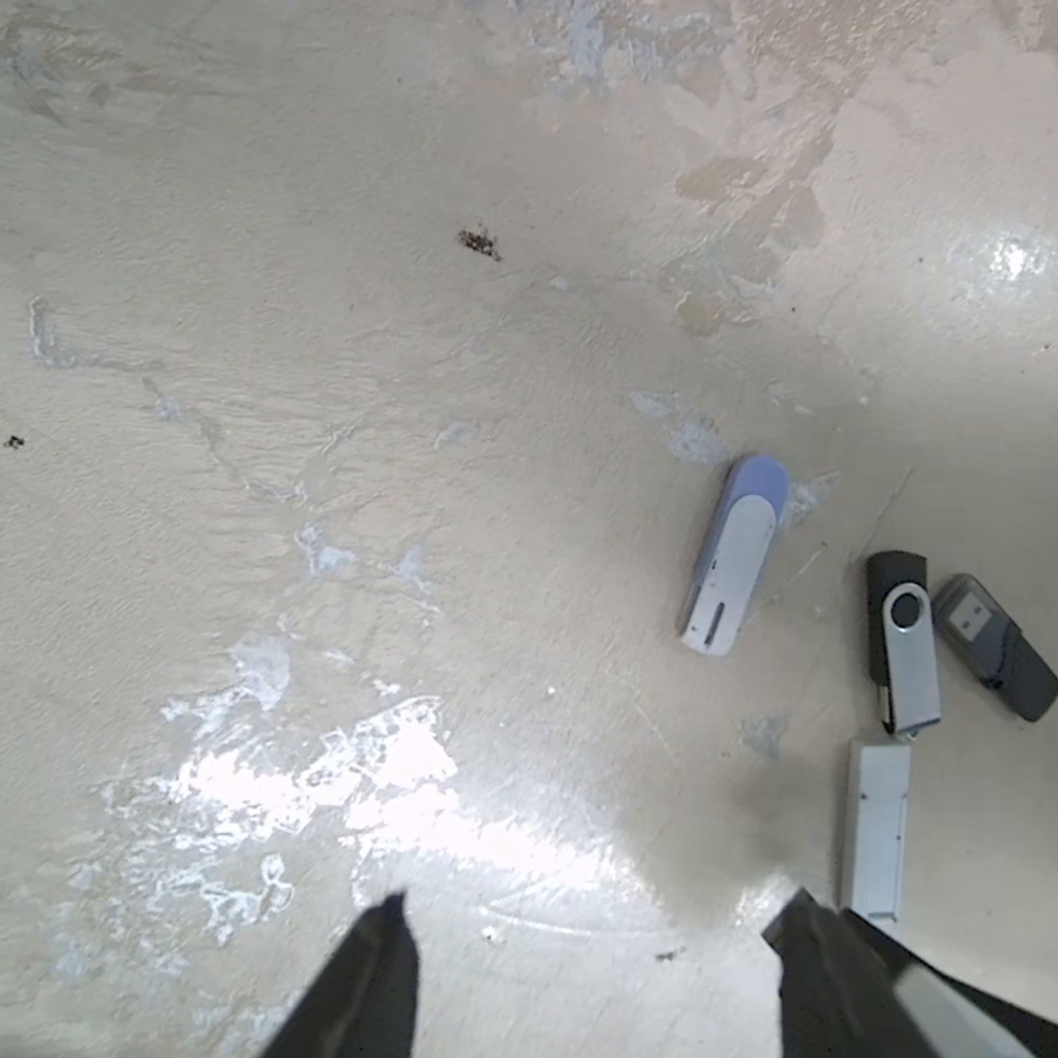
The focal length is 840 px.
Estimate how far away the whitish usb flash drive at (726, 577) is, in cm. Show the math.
Actual span ≈ 6.0 cm
Endpoints: (700, 650), (770, 456)
Span in the image = √((770 − 700)² + (650 − 456)²) = 206 px
Depth = focal length × actual span / span in the image = 840 × 6.0 / 206 = 24.5 cm
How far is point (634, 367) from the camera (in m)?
0.26
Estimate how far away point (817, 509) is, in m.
0.27
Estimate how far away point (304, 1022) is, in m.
0.07
